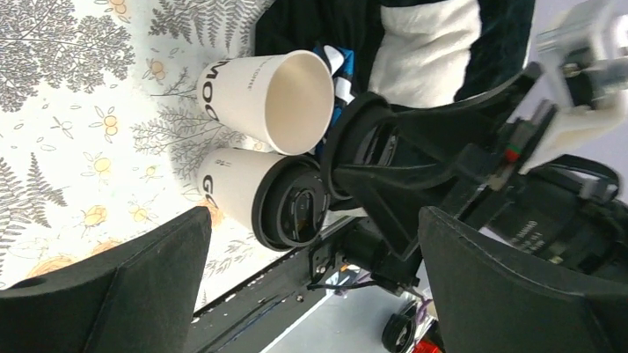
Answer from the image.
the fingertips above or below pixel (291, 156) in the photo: below
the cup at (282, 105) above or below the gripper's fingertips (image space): above
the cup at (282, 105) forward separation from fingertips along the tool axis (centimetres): 20.0
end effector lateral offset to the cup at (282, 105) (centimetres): left 3.7
